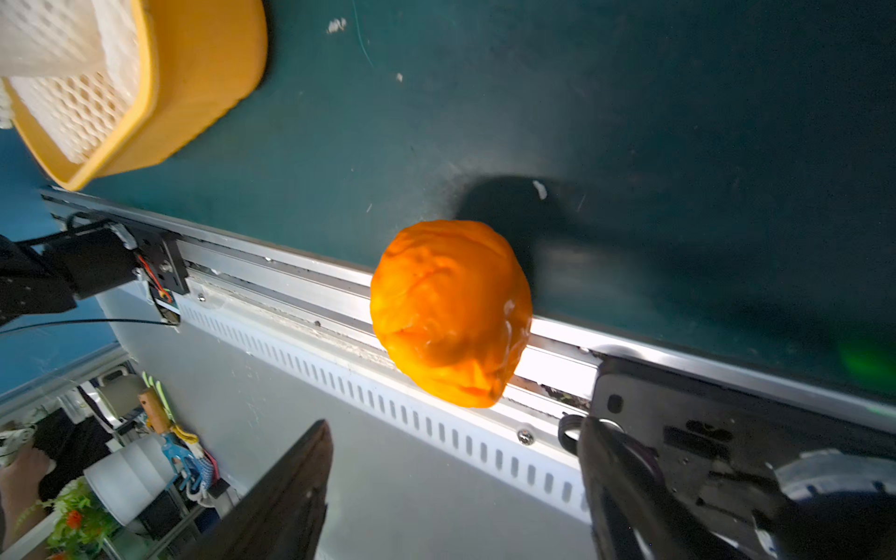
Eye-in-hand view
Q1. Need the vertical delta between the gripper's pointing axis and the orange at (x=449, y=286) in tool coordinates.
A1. up 0.031 meters

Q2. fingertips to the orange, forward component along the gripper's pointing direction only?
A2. 0.034 meters

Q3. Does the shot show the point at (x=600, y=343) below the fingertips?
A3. no

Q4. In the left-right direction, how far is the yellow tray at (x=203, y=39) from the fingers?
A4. left 0.118 meters

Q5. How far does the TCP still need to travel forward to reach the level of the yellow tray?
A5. 0.113 meters

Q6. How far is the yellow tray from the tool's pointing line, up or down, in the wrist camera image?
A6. up 0.109 meters

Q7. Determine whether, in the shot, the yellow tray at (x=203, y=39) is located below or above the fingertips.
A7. above

